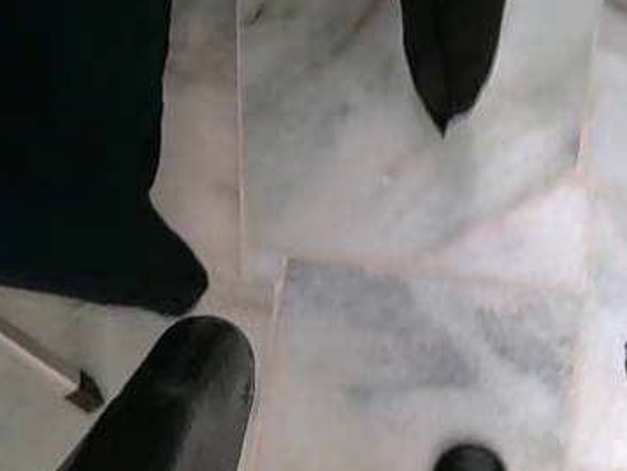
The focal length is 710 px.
Query: Which object lies further away from the lens, the spot at pixel 209,373 or the spot at pixel 371,78?
Result: The spot at pixel 371,78 is deeper.
Query: So how far away from us is the spot at pixel 374,410 in this picture? Roughly is fine.
Result: 621 mm from the camera.
Query: I need the actual distance from the marble floor located at 473,334 to the spot at pixel 374,410, not the on-screen one. Roughly is fine.
Result: About 110 mm.
